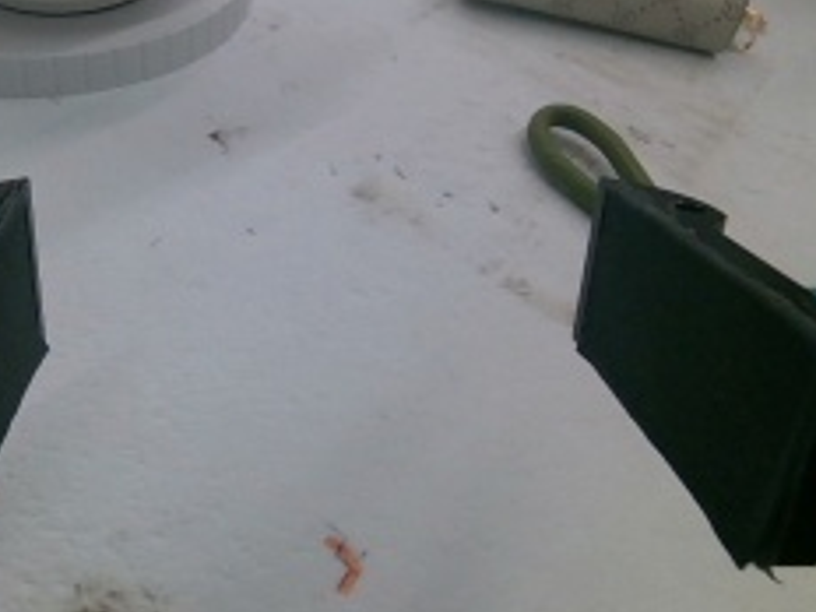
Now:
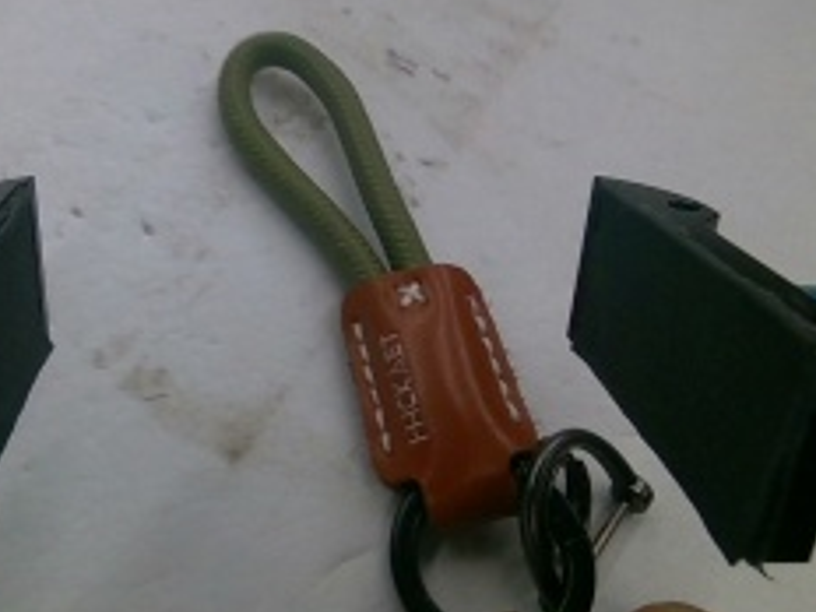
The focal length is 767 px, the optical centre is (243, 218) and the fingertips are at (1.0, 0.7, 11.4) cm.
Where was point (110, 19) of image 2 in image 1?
[440, 91]
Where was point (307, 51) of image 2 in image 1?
[588, 117]
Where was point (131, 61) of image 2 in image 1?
[461, 116]
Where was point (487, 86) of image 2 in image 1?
[701, 154]
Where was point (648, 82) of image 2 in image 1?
out of view
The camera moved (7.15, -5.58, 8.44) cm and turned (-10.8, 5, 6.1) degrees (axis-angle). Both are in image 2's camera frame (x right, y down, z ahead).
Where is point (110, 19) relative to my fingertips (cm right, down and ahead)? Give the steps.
In image 1: (440, 91)
Lens distortion: small
With the camera's turn undone = (440, 91) rotated by (10.8, -5, -6.1) degrees = (356, -78)
Disparity in x = 356 - 110 = 246 px
Pixels from centre = 356 - 243 = 113 px
Depth = (focal length * move right - pixels from centre * move ahead) / disparity = (767 * 7.15 - 113 * 8.44) / 246 = (5484.05 - 953.72) / 246 = 4530.33 / 246 = 18.4 cm
Right of the camera = (x - centre x) * depth / focal length = (110 - 243) * 18.4 / 767 = -3.2 cm
Down from the camera = (y - centre y) * depth / focal length = (19 - 218) * 18.4 / 767 = -4.8 cm
From the fingertips = (right, down, depth) - fingertips = (-3.2, -4.8, 18.4) - (1.0, 0.7, 11.4) = (-4.2, -5.5, 7.0) cm
Would the fingertips close on that exact spot? no
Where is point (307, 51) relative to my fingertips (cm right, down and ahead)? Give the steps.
In image 1: (588, 117)
Lens distortion: small
With the camera's turn undone = (588, 117) rotated by (10.8, -5, -6.1) degrees = (504, -63)
Disparity in x = 504 - 307 = 197 px
Pixels from centre = 504 - 243 = 261 px
Depth = (focal length * move right - pixels from centre * move ahead) / disparity = (767 * 7.15 - 261 * 8.44) / 197 = (5484.05 - 2202.84) / 197 = 3281.21 / 197 = 16.7 cm
Right of the camera = (x - centre x) * depth / focal length = (307 - 243) * 16.7 / 767 = 1.4 cm
Down from the camera = (y - centre y) * depth / focal length = (51 - 218) * 16.7 / 767 = -3.6 cm
From the fingertips = (right, down, depth) - fingertips = (1.4, -3.6, 16.7) - (1.0, 0.7, 11.4) = (0.4, -4.3, 5.3) cm
Would the fingertips close on that exact spot? no
